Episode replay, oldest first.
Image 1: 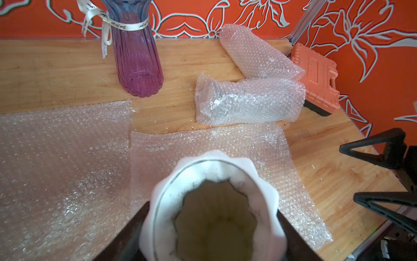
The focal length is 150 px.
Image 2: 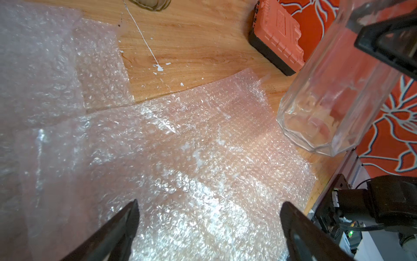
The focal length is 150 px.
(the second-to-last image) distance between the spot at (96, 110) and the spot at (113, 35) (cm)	16
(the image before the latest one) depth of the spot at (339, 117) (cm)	53
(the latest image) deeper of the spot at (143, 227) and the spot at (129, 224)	spot at (143, 227)
